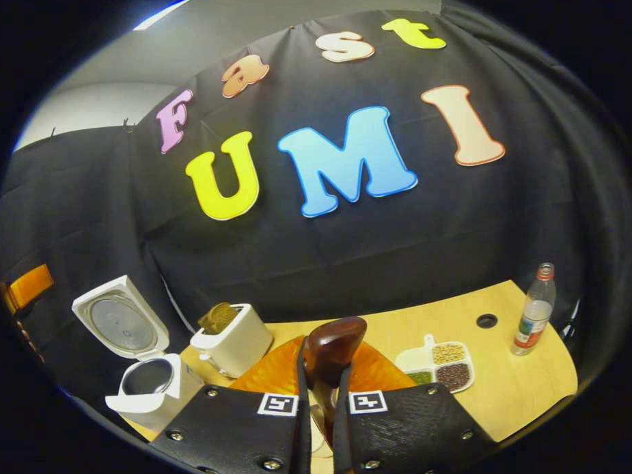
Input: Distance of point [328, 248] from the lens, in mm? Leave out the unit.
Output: 659
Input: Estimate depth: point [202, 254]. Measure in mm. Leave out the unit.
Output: 803
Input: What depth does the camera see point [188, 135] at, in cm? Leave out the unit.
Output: 70.8
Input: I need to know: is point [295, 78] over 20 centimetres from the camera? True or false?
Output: True.
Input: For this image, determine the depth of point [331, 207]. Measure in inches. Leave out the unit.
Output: 24.8
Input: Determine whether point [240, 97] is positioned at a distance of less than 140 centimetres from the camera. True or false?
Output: True.
